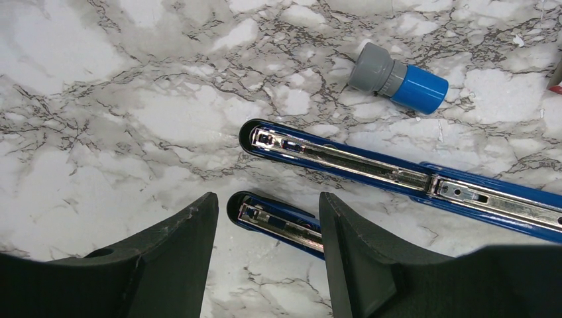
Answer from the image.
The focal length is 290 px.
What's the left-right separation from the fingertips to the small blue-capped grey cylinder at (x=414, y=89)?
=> 9.8 cm to the right
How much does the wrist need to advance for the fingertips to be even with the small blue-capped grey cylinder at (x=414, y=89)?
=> Roughly 8.3 cm
